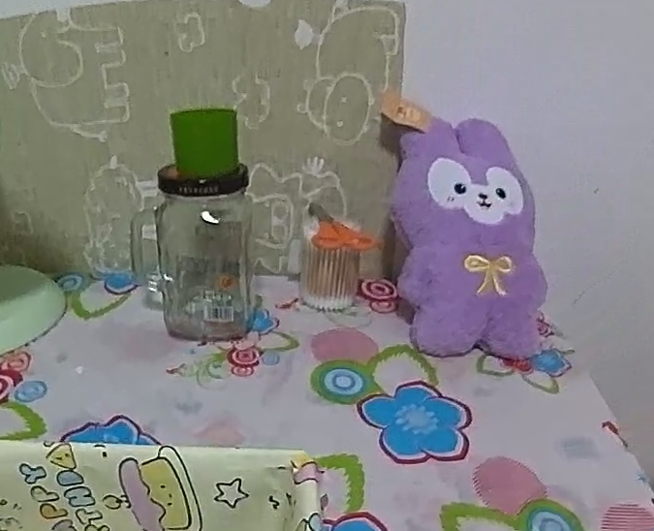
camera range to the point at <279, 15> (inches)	21
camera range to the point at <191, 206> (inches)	18
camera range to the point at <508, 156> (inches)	22
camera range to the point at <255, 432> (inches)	15
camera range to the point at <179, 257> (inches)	18
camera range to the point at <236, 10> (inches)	21
